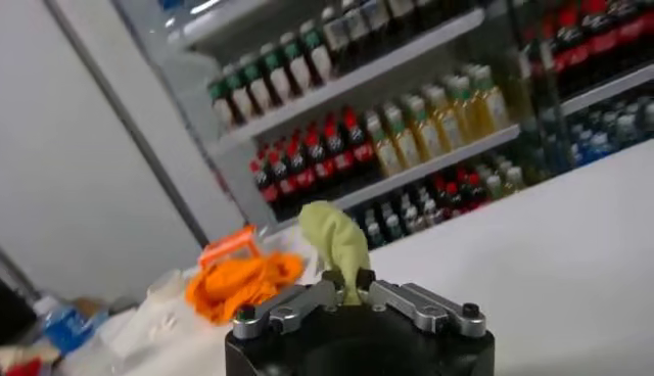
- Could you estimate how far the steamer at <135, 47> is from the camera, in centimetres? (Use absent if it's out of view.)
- absent
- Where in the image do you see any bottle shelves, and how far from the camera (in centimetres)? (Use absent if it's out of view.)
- <410, 123>, 112.0 centimeters
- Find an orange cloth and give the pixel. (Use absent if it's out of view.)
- <242, 282>
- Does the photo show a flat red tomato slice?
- no
